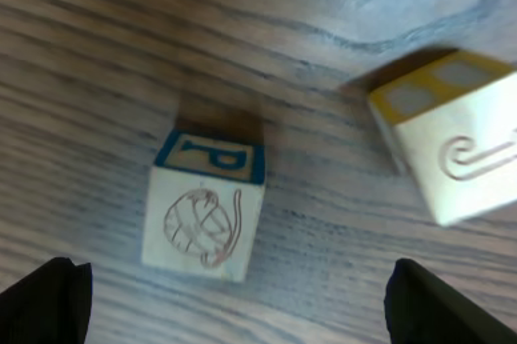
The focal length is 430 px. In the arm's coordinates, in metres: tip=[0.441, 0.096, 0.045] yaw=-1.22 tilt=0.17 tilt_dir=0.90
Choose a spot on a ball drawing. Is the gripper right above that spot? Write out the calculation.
Ball drawing: pixel (205, 210)
Spot straight below the gripper: (226, 237)
Error right in the picture ~ -0.006 m
Error up in the picture ~ 0.007 m
Picture right, in the arm's axes = (cos(yaw), sin(yaw)) = (cos(-1.22), sin(-1.22)) = (0.344, -0.939)
Picture up, in the arm's axes = (-sin(yaw), cos(yaw)) = (0.939, 0.344)
Move = error right * picture right + error up * picture up = -0.006 * (0.344, -0.939) + 0.007 * (0.939, 0.344) = (0.005, 0.008) m
Target = tip + move = (0.441, 0.096) + (0.005, 0.008) = (0.446, 0.104) m
Length of the move = sqrt(0.005**2 + 0.008**2) = 0.009 m
Lined up (within 0.02 m)? 0.009 < 0.02, so yes
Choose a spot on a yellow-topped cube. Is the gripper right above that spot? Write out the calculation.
Yellow-topped cube: pixel (464, 143)
Spot straight below the gripper: (226, 237)
Error right in the picture ~ 0.054 m
Error up in the picture ~ 0.028 m
Picture right, in the arm's axes = (cos(yaw), sin(yaw)) = (cos(-1.22), sin(-1.22)) = (0.344, -0.939)
Picture up, in the arm's axes = (-sin(yaw), cos(yaw)) = (0.939, 0.344)
Move = error right * picture right + error up * picture up = 0.054 * (0.344, -0.939) + 0.028 * (0.939, 0.344) = (0.045, -0.041) m
Target = tip + move = (0.441, 0.096) + (0.045, -0.041) = (0.486, 0.055) m
Length of the move = sqrt(0.045**2 + (-0.041)**2) = 0.061 m
Lined up (within 0.02 m)? 0.061 >= 0.02, so no
